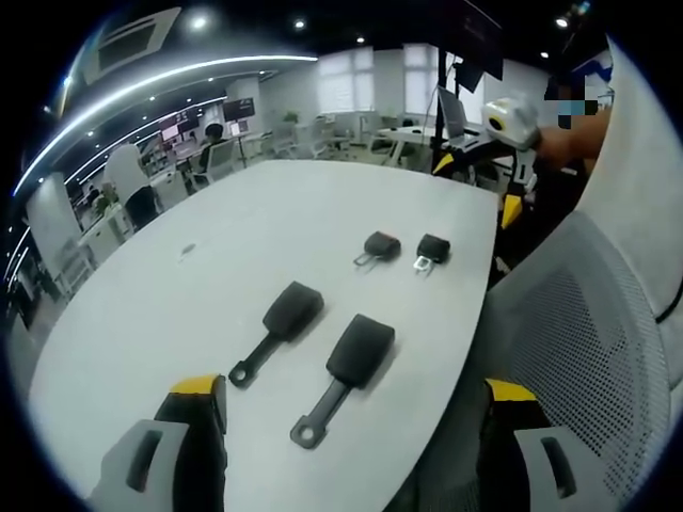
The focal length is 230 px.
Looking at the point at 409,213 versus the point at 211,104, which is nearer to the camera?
the point at 409,213

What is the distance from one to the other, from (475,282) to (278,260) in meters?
0.331

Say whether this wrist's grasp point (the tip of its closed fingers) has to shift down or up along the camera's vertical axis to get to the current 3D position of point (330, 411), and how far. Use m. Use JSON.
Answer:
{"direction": "down", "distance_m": 0.081}

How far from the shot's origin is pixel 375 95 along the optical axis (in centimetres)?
344.7

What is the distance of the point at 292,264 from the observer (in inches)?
14.62

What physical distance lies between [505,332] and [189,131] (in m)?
5.292

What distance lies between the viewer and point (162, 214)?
0.658 metres

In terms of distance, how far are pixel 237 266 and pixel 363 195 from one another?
14.29 inches

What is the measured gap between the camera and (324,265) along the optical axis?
0.365m

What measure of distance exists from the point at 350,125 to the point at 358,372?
4709 mm

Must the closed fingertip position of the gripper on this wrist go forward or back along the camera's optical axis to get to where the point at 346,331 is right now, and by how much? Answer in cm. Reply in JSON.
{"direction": "forward", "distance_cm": 13.1}

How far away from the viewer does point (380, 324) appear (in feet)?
0.818

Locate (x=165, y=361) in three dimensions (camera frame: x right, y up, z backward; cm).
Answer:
(-26.1, -12.6, -22.1)

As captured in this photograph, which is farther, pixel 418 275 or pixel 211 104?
pixel 211 104

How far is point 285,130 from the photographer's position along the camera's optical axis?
3800 mm

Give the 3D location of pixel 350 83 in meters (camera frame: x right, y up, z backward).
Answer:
(-0.018, 3.765, -3.405)

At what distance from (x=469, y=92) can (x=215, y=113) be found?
4998mm

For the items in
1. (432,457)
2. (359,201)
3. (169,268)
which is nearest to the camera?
(432,457)

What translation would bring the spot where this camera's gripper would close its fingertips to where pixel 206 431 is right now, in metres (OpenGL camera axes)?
(-0.056, 0.000, 0.061)

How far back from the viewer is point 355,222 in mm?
464

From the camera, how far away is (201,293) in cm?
32.7

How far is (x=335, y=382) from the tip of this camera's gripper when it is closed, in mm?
120

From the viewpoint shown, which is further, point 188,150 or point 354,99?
point 354,99

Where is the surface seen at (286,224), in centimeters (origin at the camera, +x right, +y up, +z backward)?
(-14.2, 10.2, -47.6)

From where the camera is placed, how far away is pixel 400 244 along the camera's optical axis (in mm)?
380

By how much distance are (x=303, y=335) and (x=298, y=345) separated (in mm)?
15

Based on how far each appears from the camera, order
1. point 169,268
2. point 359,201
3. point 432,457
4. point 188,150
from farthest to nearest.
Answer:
point 188,150 → point 359,201 → point 169,268 → point 432,457
